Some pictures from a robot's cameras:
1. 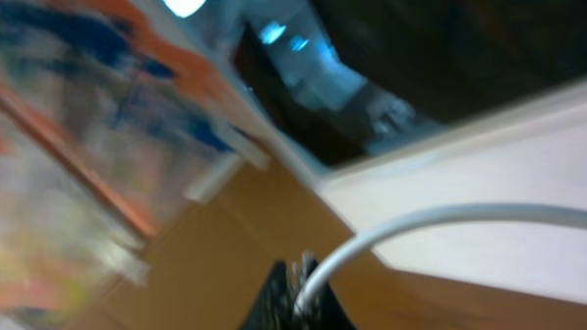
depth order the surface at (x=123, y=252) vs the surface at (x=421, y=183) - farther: The surface at (x=123, y=252)
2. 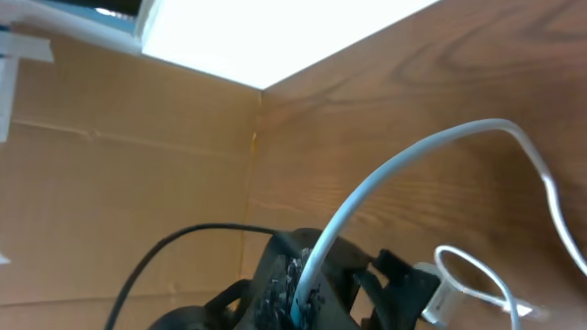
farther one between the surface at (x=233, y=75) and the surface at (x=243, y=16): The surface at (x=233, y=75)
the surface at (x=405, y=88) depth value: 0.531 m
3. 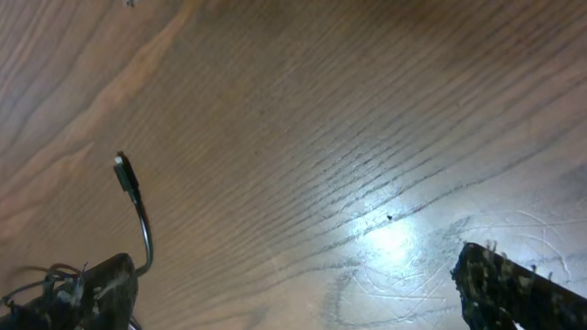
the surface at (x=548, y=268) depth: 0.176 m
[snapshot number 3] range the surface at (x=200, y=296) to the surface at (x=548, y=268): 0.240 m
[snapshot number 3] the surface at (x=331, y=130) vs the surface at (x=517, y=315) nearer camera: The surface at (x=517, y=315)
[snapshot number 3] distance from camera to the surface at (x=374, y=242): 0.201 m
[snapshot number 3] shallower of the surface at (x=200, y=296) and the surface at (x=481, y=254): The surface at (x=481, y=254)
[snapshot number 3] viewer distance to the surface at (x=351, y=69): 0.172 m
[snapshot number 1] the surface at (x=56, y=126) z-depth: 0.740 m
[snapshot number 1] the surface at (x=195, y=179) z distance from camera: 0.861 m
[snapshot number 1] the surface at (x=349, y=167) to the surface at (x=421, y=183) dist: 0.220 m
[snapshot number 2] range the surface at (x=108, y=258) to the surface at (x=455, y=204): 0.738 m
